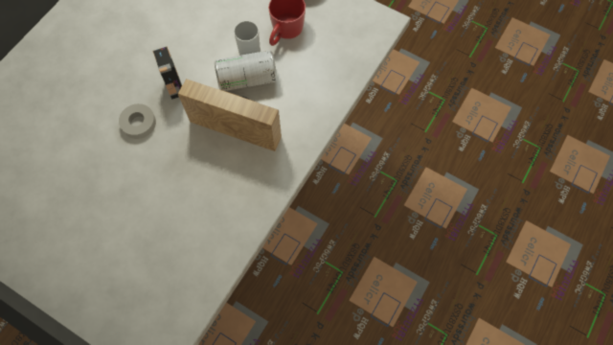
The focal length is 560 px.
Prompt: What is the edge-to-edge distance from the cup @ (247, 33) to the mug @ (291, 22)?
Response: Roughly 2.0 cm.

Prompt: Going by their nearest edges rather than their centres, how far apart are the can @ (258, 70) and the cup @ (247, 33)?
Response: Roughly 1.1 cm.

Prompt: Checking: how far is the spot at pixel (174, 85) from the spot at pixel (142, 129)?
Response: Roughly 11.1 cm.

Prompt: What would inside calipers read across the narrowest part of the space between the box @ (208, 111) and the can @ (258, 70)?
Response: Roughly 4.3 cm.

